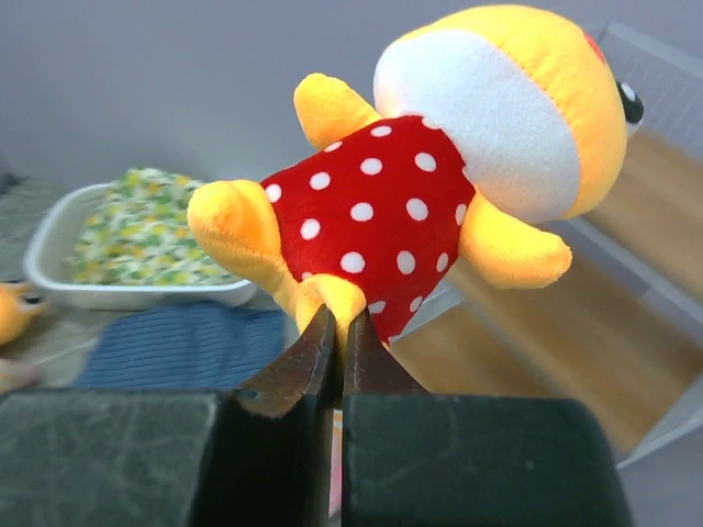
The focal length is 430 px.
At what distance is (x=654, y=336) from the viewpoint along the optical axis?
468mm

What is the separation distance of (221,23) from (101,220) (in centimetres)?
38.0

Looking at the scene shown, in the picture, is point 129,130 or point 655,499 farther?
point 129,130

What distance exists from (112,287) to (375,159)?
0.591 m

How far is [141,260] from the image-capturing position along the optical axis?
684 mm

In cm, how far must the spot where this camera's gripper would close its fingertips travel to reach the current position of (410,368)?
55.0

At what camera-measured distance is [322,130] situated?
0.181m

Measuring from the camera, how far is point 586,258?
1.780 ft

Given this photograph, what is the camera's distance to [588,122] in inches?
6.15

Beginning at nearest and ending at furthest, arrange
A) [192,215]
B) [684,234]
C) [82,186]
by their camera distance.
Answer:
[192,215] < [684,234] < [82,186]

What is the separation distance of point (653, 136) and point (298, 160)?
479 mm

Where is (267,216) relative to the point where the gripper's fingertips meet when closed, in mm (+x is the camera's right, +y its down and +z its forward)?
(-27, -34, 1)

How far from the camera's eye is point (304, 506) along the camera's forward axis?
0.070 meters

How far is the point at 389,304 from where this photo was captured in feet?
0.477

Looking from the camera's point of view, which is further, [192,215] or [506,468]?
[192,215]

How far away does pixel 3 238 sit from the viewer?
2.478ft

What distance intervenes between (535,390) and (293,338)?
39.0 cm

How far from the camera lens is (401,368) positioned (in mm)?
90

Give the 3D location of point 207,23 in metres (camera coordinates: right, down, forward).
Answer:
(-0.206, -0.320, 0.576)

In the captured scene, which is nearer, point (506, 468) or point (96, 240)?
point (506, 468)

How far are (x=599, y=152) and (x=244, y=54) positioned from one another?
0.555 metres

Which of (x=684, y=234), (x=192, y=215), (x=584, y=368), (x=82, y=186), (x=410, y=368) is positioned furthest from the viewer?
(x=82, y=186)

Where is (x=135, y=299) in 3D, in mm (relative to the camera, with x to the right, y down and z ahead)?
(-338, 57, 646)

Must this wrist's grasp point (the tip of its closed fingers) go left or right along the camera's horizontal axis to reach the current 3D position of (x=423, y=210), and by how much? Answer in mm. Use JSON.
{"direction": "right", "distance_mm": 28}

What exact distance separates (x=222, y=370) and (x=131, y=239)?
0.266 meters

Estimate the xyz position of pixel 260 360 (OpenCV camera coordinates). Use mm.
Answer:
(-145, 145, 631)

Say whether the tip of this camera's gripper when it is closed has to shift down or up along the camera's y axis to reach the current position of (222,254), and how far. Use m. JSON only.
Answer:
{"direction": "up", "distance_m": 0.021}
